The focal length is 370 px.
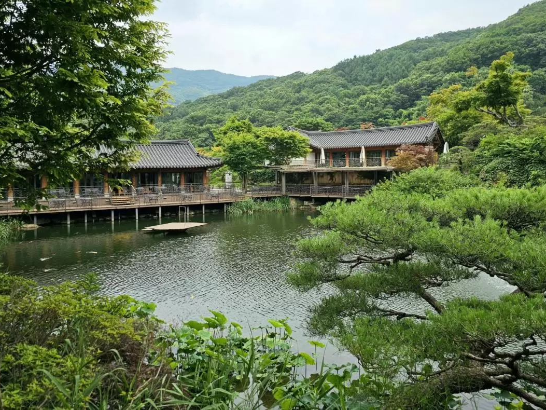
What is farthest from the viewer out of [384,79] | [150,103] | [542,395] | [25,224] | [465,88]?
[384,79]

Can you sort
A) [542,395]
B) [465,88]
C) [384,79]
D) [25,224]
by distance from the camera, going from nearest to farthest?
[542,395] < [25,224] < [465,88] < [384,79]

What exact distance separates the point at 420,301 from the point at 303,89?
204 feet

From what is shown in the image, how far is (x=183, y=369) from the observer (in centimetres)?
446

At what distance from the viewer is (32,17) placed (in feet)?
11.8

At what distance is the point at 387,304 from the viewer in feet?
25.4

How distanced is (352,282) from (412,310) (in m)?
3.23

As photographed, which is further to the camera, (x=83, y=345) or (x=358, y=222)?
(x=358, y=222)

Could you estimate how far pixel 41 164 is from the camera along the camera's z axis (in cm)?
413

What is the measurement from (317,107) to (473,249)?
5280 centimetres

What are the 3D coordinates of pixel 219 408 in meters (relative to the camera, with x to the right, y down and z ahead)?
(-0.48, 1.84, 3.31)

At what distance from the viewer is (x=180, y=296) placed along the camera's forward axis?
28.5 feet

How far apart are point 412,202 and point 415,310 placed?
11.6ft

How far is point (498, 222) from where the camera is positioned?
365cm

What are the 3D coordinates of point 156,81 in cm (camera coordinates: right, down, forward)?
(-156, -165, 491)

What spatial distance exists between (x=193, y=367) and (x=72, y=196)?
829 inches

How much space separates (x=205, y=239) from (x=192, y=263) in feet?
13.3

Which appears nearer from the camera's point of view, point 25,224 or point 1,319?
point 1,319

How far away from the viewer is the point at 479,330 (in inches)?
104

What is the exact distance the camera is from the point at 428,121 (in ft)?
98.5

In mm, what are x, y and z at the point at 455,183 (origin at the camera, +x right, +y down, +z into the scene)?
(6558, -776, 13150)

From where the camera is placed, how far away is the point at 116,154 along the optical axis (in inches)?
197
